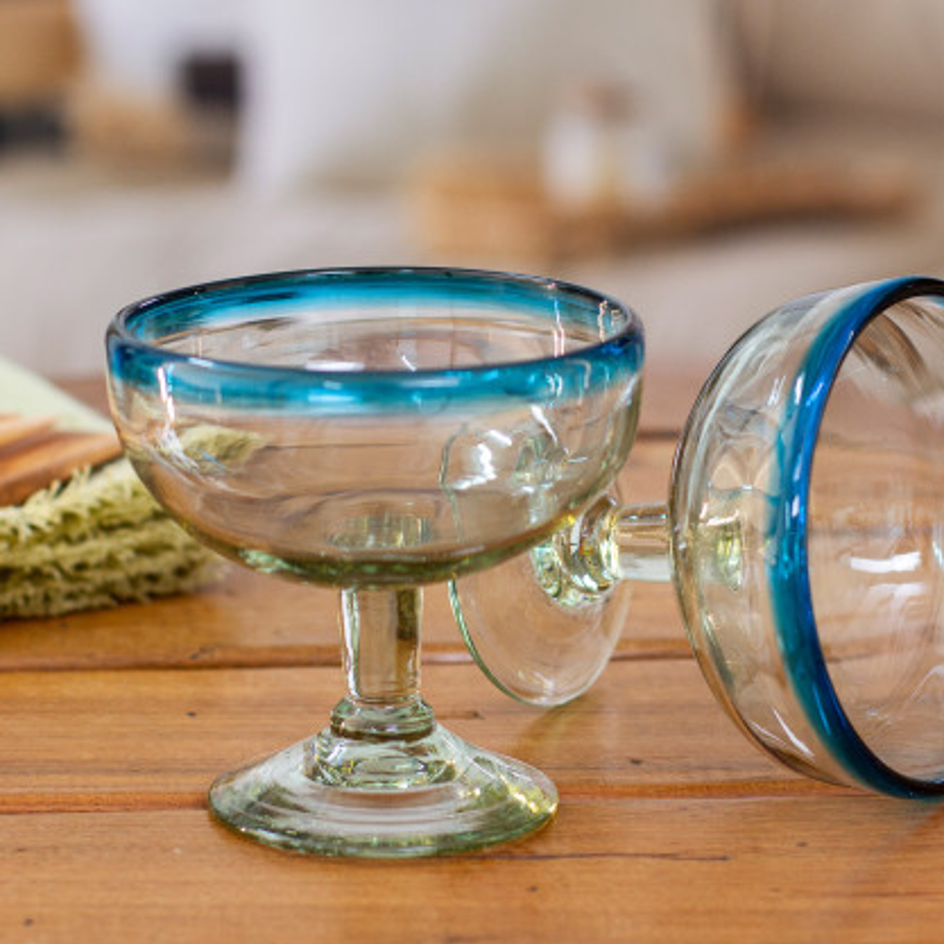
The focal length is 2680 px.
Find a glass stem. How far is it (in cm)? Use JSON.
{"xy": [381, 666], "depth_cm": 59.2}
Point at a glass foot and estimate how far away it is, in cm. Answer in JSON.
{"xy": [385, 795], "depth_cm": 58.0}
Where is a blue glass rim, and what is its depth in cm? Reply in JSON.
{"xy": [370, 385], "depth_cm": 52.3}
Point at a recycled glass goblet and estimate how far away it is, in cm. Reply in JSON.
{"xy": [827, 546], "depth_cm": 61.3}
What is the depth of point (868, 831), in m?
0.573
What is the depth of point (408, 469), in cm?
53.6
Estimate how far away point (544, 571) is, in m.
0.644
